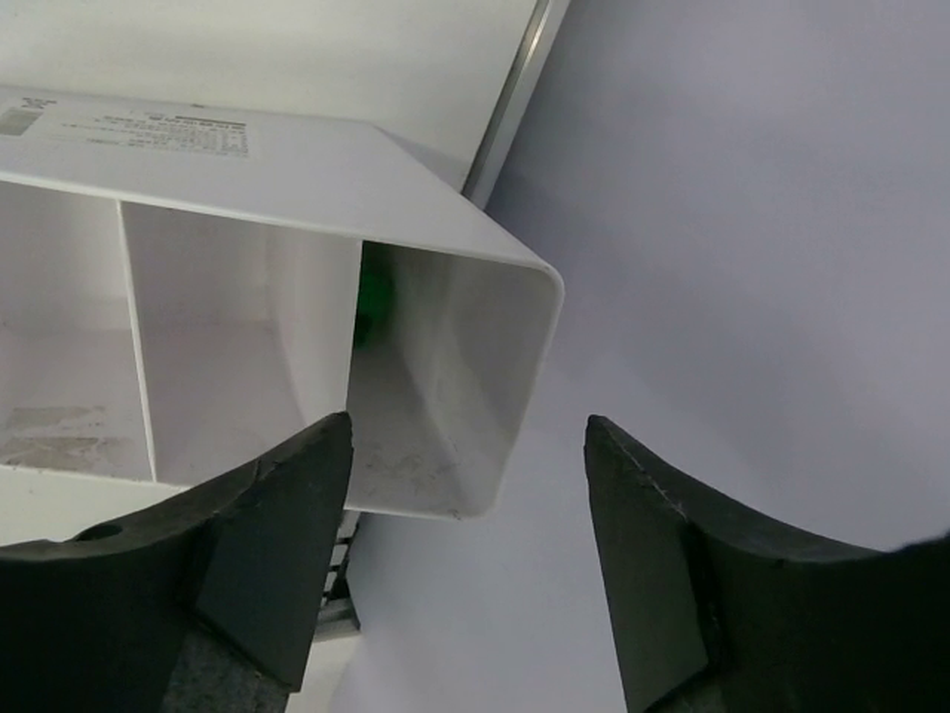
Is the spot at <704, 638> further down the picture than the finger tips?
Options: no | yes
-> yes
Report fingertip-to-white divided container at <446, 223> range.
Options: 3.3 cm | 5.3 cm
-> 5.3 cm
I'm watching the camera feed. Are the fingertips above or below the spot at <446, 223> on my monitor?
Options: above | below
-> below
